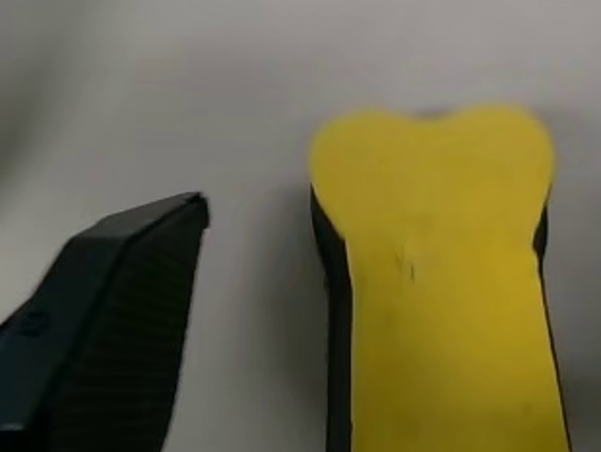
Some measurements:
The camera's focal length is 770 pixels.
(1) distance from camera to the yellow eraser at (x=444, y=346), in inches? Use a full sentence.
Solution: The yellow eraser at (x=444, y=346) is at a depth of 4.1 inches.
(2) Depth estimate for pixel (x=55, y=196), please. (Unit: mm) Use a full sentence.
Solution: Relative to the camera, pixel (x=55, y=196) sits at a depth of 132 millimeters.
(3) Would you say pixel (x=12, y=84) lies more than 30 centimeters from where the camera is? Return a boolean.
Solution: false
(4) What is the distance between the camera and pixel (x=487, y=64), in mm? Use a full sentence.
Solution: The depth of pixel (x=487, y=64) is 136 millimeters.
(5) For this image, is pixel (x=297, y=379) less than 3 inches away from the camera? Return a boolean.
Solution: false
